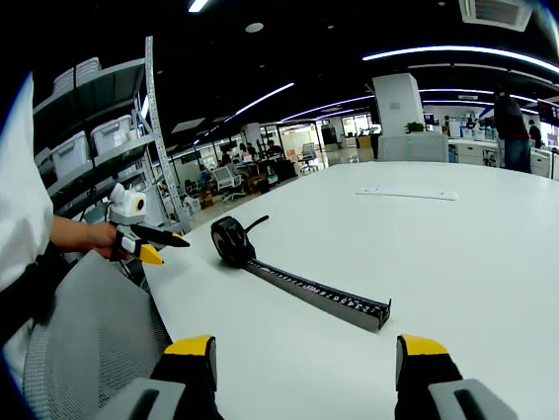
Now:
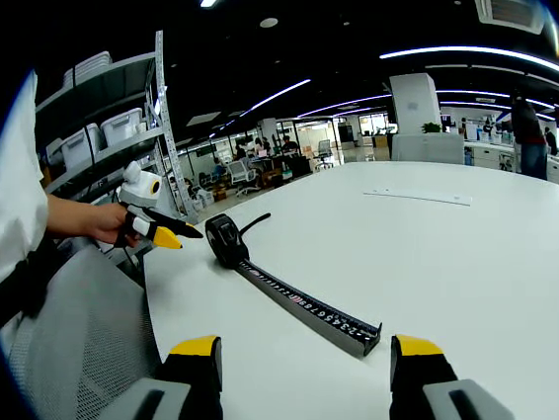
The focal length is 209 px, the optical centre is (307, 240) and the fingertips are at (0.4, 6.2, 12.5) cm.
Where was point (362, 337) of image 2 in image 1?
[376, 313]
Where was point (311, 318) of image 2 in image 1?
[326, 303]
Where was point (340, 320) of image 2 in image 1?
[353, 302]
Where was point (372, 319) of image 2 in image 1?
[381, 298]
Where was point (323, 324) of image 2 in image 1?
[338, 307]
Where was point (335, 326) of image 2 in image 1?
[350, 307]
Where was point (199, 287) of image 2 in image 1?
[210, 286]
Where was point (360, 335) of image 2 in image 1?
[374, 312]
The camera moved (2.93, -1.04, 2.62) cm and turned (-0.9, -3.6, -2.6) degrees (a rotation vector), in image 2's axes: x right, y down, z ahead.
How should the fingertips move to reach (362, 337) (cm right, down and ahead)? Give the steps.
Match in image 1: (376, 313)
Lens distortion: noticeable, but triangulation still works here
With the camera's turn undone = (376, 313) rotated by (0.9, 3.6, 2.6) degrees = (387, 314)
Shift in x = 387 − 362 = 25 px
Pixels from centre = 387 − 307 = 80 px
Depth = (focal length × move right − pixels from centre × move ahead) ÷ shift = (209 × 2.93 − 80 × 2.62) ÷ 25 = (612.37 − 209.6) ÷ 25 = 402.77 ÷ 25 = 16.1 cm
Right of the camera ≈ 4.7 cm
Down from the camera ≈ 8.3 cm
From the fingertips = (right, down, depth) − fingertips = (4.7, 8.3, 16.1) − (0.4, 6.2, 12.5) = (4.3, 2.1, 3.6) cm
Between the fingers? no
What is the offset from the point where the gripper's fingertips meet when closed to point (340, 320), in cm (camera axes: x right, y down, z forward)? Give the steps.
Match in image 1: (353, 302)
Lens distortion: small
With the camera's turn undone = (353, 302) rotated by (0.9, 3.6, 2.6) degrees = (364, 302)
Shift in x = 364 − 340 = 24 px
Pixels from centre = 364 − 307 = 57 px
Depth = (focal length × move right − pixels from centre × move ahead) ÷ shift = (209 × 2.93 − 57 × 2.62) ÷ 24 = (612.37 − 149.34) ÷ 24 = 463.03 ÷ 24 = 19.3 cm
Right of the camera ≈ 3.2 cm
Down from the camera ≈ 7.8 cm
From the fingertips = (right, down, depth) − fingertips = (3.2, 7.8, 19.3) − (0.4, 6.2, 12.5) = (2.8, 1.6, 6.8) cm
Between the fingers? no
